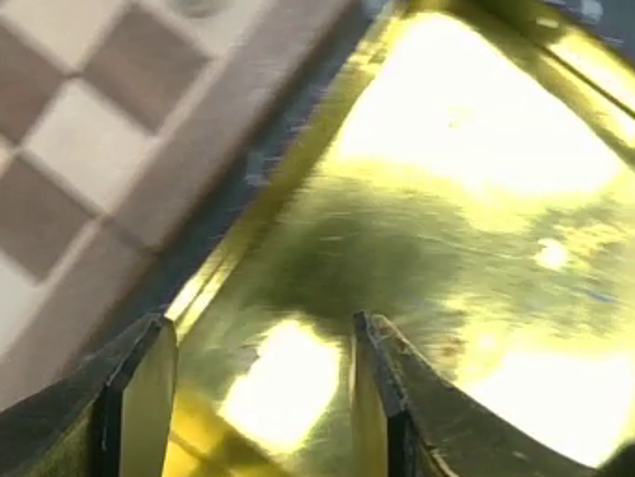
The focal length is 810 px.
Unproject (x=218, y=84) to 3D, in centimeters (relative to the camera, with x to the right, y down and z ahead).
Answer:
(-2.9, -4.5, 23.5)

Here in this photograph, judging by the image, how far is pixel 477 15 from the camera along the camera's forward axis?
25.0 centimetres

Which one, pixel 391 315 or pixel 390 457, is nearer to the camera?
pixel 390 457

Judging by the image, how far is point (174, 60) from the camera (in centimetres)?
23.5

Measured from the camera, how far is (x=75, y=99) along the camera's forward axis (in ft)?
0.779

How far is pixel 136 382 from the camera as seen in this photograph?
11.3 cm

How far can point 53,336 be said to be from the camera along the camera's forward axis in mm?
243

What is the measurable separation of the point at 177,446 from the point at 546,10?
0.555ft

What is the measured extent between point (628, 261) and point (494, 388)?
58 mm

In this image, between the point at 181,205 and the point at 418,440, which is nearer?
the point at 418,440

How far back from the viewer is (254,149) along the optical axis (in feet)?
0.821

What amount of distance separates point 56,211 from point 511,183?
13.9cm

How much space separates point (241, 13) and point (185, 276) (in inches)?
3.24

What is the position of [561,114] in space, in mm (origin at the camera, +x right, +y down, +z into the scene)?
(75, -38, 251)

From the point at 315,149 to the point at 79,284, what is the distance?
0.083 m

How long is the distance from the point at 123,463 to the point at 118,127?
0.151 meters

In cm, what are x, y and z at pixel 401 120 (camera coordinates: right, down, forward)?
(2.6, -3.7, 25.3)

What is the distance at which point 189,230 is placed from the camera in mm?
248

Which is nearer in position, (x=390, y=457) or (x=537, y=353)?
(x=390, y=457)

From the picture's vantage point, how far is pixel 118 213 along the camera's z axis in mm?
239

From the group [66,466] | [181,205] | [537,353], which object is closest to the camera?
[66,466]

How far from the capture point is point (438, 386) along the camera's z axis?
106 millimetres

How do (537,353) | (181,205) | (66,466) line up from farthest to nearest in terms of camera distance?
(537,353)
(181,205)
(66,466)
